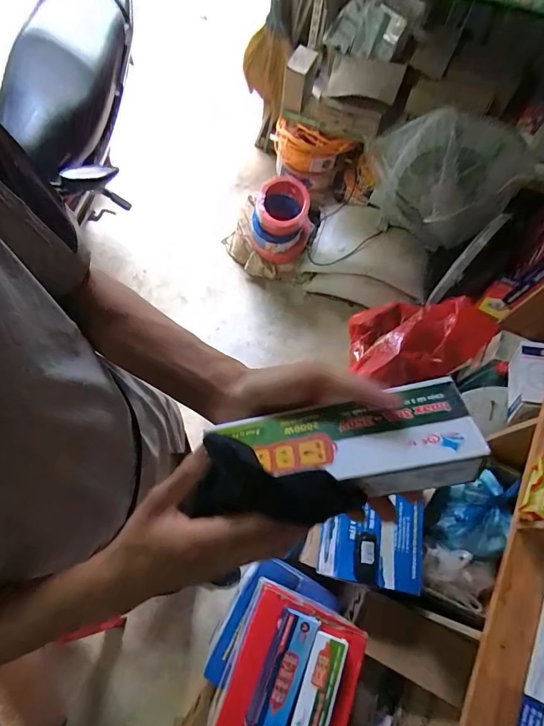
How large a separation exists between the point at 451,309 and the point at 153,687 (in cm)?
164.0

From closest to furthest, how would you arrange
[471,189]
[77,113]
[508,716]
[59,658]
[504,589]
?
1. [508,716]
2. [504,589]
3. [59,658]
4. [77,113]
5. [471,189]

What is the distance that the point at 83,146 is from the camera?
1.368 m

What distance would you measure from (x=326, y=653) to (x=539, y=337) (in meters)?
1.159

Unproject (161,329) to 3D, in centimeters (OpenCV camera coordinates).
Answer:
(-10.6, -2.7, 34.1)

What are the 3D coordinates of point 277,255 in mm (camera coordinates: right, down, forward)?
(4, -440, 1724)

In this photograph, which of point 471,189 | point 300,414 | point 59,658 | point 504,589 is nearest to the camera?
point 300,414

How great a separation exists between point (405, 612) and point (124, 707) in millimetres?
990

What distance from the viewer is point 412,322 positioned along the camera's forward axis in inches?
55.21

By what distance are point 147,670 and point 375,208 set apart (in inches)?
79.32

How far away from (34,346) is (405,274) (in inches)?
68.57

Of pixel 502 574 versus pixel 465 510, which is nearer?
pixel 502 574

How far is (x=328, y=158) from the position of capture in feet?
5.972

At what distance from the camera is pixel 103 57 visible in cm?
149.6

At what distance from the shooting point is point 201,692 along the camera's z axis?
99.3 cm

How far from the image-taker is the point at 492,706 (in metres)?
0.634

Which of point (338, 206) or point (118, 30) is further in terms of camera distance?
point (338, 206)

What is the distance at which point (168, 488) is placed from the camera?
0.815 ft

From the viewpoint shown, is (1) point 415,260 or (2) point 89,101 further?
(1) point 415,260

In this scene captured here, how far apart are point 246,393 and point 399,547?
2.644 ft

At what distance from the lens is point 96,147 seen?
1.445 m

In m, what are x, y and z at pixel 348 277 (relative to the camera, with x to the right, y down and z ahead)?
(0.313, -0.340, 1.737)

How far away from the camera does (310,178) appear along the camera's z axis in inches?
75.87
